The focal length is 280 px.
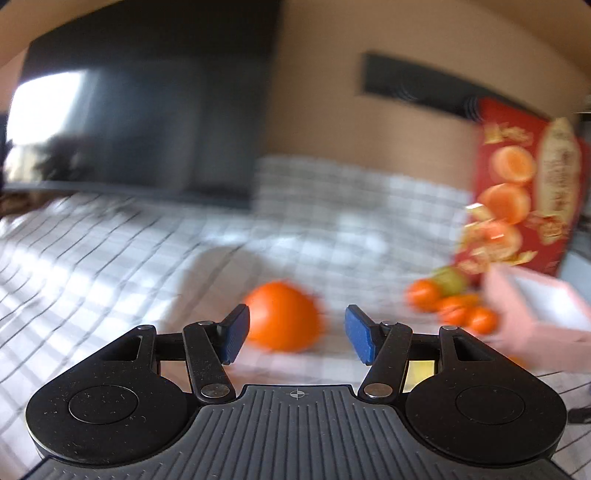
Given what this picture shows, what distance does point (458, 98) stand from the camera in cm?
39.0

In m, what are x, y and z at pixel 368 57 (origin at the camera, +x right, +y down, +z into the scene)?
(0.126, -0.329, 0.397)

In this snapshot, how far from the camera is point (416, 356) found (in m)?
0.088

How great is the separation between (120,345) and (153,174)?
0.356 m

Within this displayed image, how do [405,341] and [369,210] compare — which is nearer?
[405,341]

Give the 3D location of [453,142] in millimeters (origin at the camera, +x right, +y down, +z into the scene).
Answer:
(294, -191, 435)

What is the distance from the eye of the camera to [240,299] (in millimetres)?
328

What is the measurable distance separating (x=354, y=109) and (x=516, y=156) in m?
0.304

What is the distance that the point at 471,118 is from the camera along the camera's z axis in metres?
0.408

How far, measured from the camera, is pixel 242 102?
0.327m

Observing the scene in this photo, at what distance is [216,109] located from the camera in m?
0.332

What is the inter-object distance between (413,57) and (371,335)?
499 mm

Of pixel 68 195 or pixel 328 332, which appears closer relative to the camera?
pixel 328 332

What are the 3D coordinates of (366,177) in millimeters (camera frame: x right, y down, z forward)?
(125, -120, 478)

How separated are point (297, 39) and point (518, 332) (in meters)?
0.578

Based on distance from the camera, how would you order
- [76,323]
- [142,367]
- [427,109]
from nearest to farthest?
[142,367] < [76,323] < [427,109]

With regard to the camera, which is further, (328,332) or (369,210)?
(369,210)

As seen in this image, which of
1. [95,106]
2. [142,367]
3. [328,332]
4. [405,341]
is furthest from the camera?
[95,106]

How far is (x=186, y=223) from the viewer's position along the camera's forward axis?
45.4cm

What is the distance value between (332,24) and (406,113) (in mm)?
215

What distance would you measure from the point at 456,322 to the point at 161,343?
0.347 m

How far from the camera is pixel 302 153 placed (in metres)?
0.472

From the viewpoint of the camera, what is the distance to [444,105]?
1.337 ft
